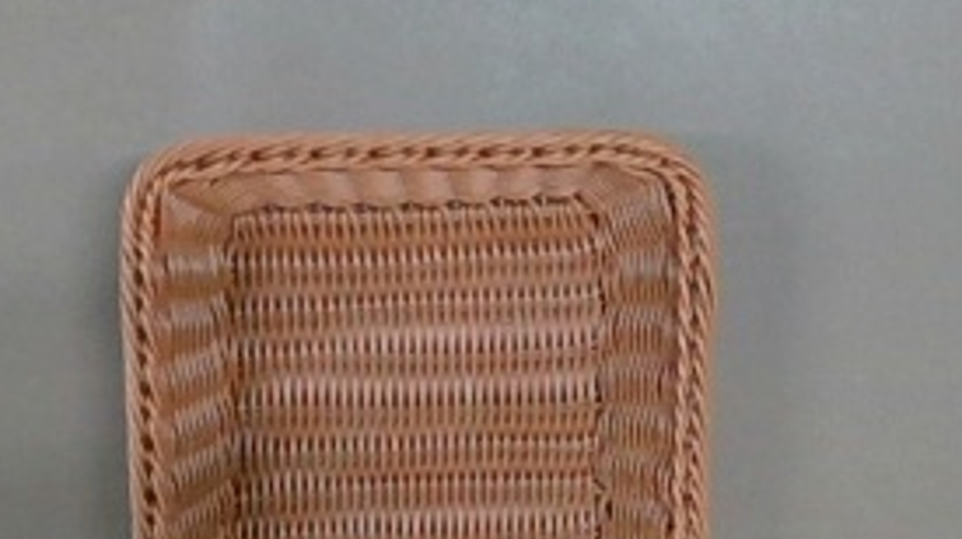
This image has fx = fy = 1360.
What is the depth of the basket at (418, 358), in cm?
57.3
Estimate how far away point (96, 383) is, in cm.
61.1
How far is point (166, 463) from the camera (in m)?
0.57
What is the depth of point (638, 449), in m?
0.60
